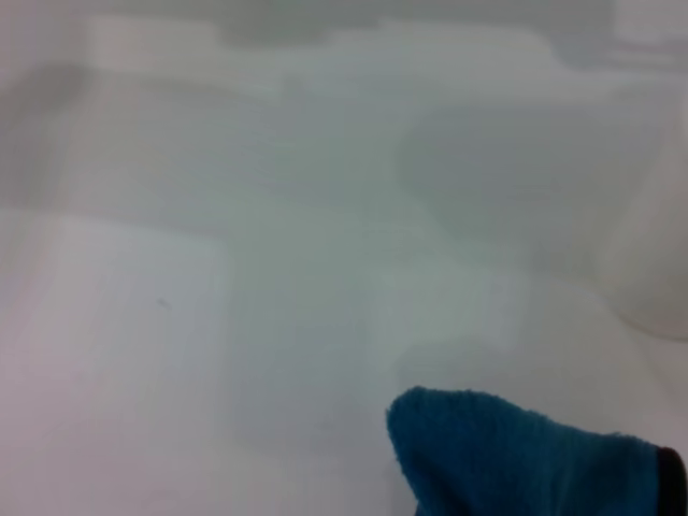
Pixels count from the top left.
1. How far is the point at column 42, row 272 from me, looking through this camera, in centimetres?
The point at column 42, row 272 sits about 21.9 cm away.
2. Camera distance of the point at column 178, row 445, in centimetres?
19.9 cm or so.
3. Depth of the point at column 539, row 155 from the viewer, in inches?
Depth: 10.4 in.
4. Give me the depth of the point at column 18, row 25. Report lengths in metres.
0.266 m from the camera.
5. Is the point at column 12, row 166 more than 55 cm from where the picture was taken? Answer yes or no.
No.
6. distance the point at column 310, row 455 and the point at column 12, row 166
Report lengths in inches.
Roughly 5.8 in.
